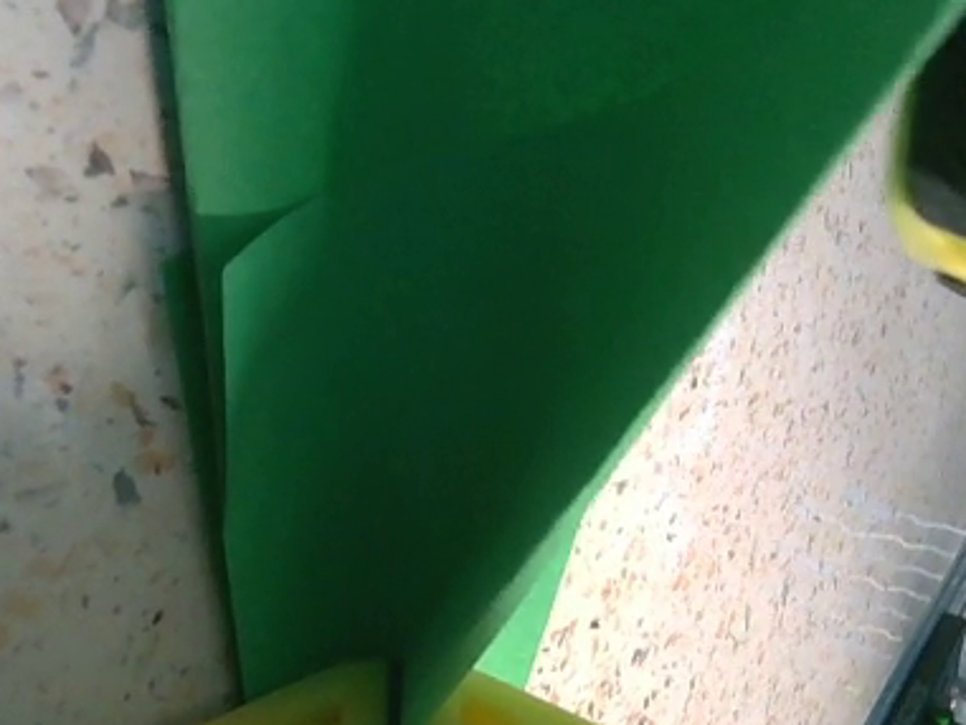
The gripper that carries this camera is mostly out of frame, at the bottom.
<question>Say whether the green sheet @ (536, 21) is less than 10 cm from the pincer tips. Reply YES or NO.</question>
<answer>YES.</answer>
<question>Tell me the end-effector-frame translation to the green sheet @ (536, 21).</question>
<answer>Right by 0.9 cm, up by 6.2 cm, forward by 0.8 cm.</answer>
